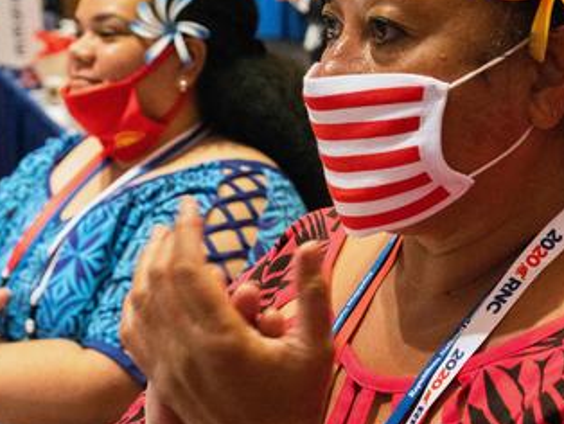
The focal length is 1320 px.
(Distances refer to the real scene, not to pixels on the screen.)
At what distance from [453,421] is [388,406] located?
110 mm

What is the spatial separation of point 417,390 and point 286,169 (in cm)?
105

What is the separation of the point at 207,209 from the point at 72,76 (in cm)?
37

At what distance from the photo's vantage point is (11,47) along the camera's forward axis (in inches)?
244

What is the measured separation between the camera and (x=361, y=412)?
41.4 inches

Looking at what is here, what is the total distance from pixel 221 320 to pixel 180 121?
117cm

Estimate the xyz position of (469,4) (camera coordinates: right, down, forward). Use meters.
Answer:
(0.14, -0.15, 0.98)

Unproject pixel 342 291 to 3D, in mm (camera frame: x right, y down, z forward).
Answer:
(55, 73, 1208)

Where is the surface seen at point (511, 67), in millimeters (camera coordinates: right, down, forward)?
(171, -108, 985)

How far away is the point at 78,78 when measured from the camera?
2.02 m

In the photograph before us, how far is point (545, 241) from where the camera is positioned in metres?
1.01

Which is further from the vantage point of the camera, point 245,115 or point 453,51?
point 245,115

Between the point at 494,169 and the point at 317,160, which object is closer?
the point at 494,169

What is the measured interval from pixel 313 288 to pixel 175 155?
1150 mm

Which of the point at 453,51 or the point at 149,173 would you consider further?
the point at 149,173

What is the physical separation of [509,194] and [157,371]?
1.02 ft

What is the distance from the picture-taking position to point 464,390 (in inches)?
37.3

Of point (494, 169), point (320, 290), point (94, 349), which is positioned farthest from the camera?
point (94, 349)

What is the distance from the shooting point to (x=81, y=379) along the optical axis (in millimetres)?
1748

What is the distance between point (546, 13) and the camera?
0.97 metres

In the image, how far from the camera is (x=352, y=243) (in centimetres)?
126

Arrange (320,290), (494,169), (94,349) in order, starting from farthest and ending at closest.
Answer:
(94,349), (494,169), (320,290)

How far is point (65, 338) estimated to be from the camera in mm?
1834
